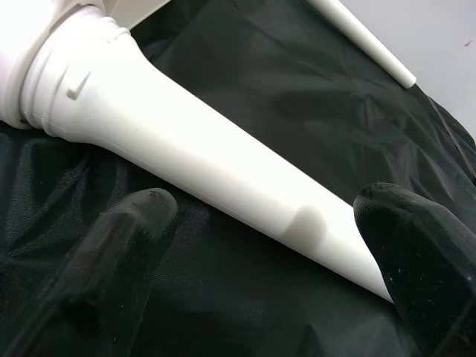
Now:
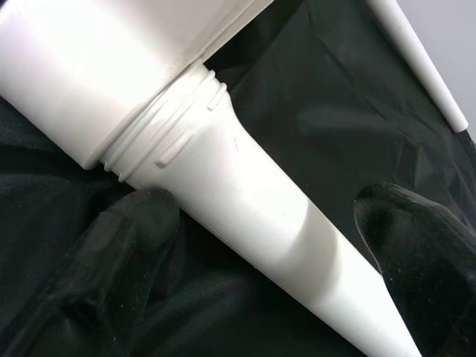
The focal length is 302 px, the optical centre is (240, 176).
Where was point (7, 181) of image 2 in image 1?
out of view
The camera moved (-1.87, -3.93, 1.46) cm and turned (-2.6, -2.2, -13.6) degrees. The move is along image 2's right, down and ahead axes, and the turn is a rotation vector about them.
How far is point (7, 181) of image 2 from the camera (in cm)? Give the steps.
Same point in image 1: out of view, so can't triangulate
Depth: about 8.3 cm
